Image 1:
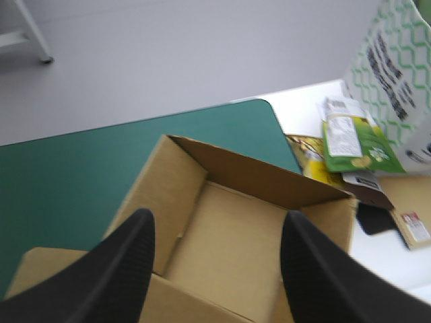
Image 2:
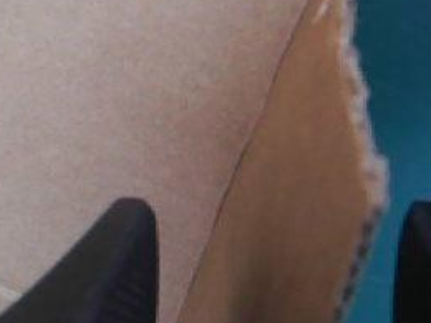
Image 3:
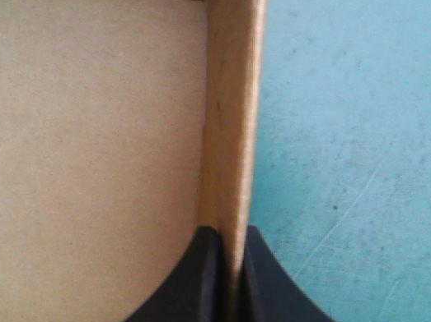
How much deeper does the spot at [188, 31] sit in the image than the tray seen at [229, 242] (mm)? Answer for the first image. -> 1399 millimetres.
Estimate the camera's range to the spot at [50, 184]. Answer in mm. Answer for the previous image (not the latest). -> 178 millimetres.
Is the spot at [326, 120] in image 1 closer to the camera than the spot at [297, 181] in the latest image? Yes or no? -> No.
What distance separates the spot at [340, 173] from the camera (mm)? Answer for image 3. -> 193 millimetres.
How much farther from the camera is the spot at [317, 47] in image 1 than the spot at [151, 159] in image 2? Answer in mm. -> 1649 millimetres.
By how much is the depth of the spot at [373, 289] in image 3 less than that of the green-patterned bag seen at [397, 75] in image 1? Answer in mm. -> 302 millimetres.
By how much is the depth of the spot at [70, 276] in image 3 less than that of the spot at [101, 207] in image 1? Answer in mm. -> 376 millimetres.
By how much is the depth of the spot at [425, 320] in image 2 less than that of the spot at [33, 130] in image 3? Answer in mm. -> 81 millimetres.
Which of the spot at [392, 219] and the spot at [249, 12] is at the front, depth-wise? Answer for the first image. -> The spot at [392, 219].
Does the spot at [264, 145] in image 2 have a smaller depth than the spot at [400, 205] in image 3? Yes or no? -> Yes.
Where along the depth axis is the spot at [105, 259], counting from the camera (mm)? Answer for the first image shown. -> 84 millimetres.
